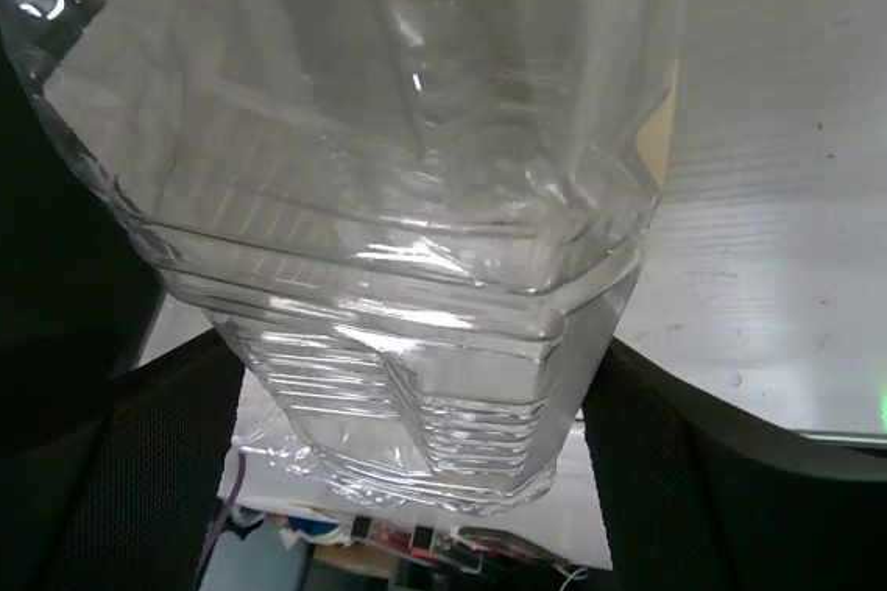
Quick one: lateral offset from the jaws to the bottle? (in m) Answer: left by 0.005 m
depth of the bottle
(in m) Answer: 0.105 m
